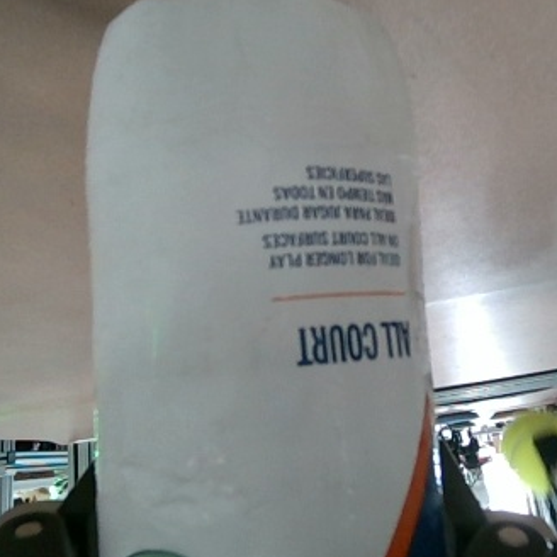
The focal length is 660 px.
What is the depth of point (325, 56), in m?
0.118
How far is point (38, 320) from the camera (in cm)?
43.0
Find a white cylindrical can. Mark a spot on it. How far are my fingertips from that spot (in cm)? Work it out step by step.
Where the fingertips would meet: pixel (279, 485), depth ≈ 16.4 cm
White cylindrical can: pixel (269, 505), depth ≈ 10.2 cm
Ahead = object depth - fingertip depth = 10.2 - 16.4 = -6.2 cm
Right of the fingertips ≈ 0.2 cm
Down from the fingertips ≈ -2.1 cm
Distance = √(ahead² + right² + down²) = √((-6.2)² + 0.2² + (-2.1)²) = 6.5 cm
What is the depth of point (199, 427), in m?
0.104
